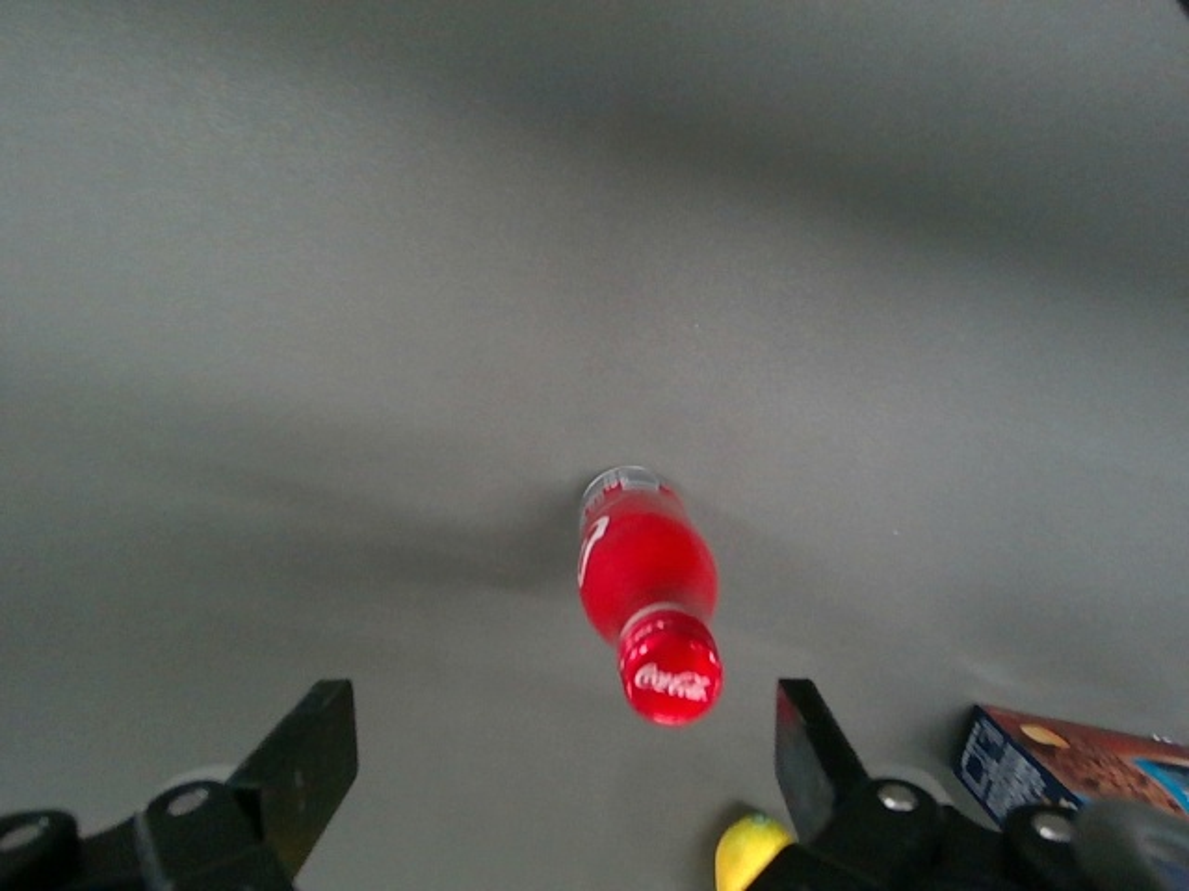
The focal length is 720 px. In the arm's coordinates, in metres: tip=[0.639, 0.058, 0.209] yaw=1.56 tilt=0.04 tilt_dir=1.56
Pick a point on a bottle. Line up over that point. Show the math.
Bottle: pixel (653, 591)
Where the gripper would land: (567, 503)
Gap right in the picture ~ 0.027 m
Gap up in the picture ~ 0.000 m
Picture right, in the arm's axes = (cos(yaw), sin(yaw)) = (cos(1.56), sin(1.56)) = (0.011, 1.000)
Picture up, in the arm's axes = (-sin(yaw), cos(yaw)) = (-1.000, 0.011)
Move = gap right * picture right + gap up * picture up = 0.027 * (0.011, 1.000) + 0.000 * (-1.000, 0.011) = (0.000, 0.027) m
Goal = tip + move = (0.639, 0.058) + (0.000, 0.027) = (0.639, 0.085) m
Length of the move = sqrt(0.000**2 + 0.027**2) = 0.027 m
Lined up already (within 0.02 m)? 0.027 >= 0.02, so no
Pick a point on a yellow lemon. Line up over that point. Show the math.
Yellow lemon: pixel (751, 849)
Where the gripper would land: (567, 503)
Gap right in the picture ~ 0.090 m
Gap up in the picture ~ -0.181 m
Picture right, in the arm's axes = (cos(yaw), sin(yaw)) = (cos(1.56), sin(1.56)) = (0.011, 1.000)
Picture up, in the arm's axes = (-sin(yaw), cos(yaw)) = (-1.000, 0.011)
Move = gap right * picture right + gap up * picture up = 0.090 * (0.011, 1.000) + (-0.181) * (-1.000, 0.011) = (0.182, 0.088) m
Goal = tip + move = (0.639, 0.058) + (0.182, 0.088) = (0.821, 0.146) m
Length of the move = sqrt(0.182**2 + 0.088**2) = 0.202 m
Lined up already (within 0.02 m)? 0.202 >= 0.02, so no
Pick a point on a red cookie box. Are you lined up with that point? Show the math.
Red cookie box: pixel (1071, 765)
Where the gripper would land: (567, 503)
Gap right in the picture ~ 0.240 m
Gap up in the picture ~ -0.128 m
Picture right, in the arm's axes = (cos(yaw), sin(yaw)) = (cos(1.56), sin(1.56)) = (0.011, 1.000)
Picture up, in the arm's axes = (-sin(yaw), cos(yaw)) = (-1.000, 0.011)
Move = gap right * picture right + gap up * picture up = 0.240 * (0.011, 1.000) + (-0.128) * (-1.000, 0.011) = (0.131, 0.239) m
Goal = tip + move = (0.639, 0.058) + (0.131, 0.239) = (0.770, 0.297) m
Length of the move = sqrt(0.131**2 + 0.239**2) = 0.273 m
Lined up (within 0.02 m)? 0.273 >= 0.02, so no
